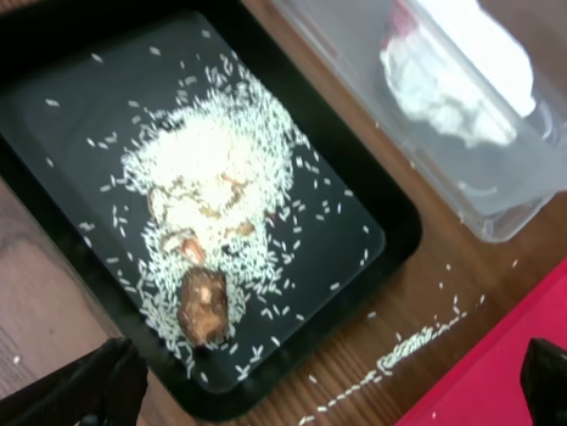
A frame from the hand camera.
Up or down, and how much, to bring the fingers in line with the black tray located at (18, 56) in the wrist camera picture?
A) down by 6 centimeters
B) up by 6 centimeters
B
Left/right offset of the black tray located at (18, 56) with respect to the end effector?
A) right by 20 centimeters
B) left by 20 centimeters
B
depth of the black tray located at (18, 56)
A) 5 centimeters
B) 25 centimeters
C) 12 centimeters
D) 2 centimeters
B
